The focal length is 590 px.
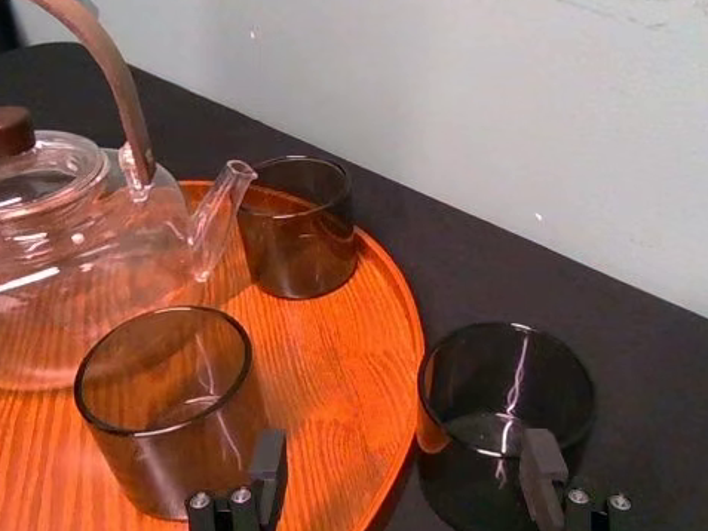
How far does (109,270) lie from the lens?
0.28m

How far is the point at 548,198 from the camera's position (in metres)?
0.37

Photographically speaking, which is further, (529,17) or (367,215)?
(367,215)

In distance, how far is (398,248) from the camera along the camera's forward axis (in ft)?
1.29

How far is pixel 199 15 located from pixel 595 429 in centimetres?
51.2

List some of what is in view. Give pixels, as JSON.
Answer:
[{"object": "glass", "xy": [506, 404]}]

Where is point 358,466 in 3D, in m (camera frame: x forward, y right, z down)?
(0.252, 0.002, 0.087)

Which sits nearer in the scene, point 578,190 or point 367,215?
point 578,190

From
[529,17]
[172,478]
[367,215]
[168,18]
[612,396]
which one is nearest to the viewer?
[172,478]

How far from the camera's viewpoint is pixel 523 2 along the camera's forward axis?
321 mm

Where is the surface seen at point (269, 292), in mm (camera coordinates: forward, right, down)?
(347, -49, 16)

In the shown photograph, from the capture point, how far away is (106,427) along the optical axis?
8.15 inches

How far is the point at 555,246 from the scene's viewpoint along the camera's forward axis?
1.261ft

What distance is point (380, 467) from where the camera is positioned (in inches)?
9.86

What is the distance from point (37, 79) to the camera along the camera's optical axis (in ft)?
2.33

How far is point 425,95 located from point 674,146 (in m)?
0.17

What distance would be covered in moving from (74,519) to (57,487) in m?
0.02

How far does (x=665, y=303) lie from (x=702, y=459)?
109 millimetres
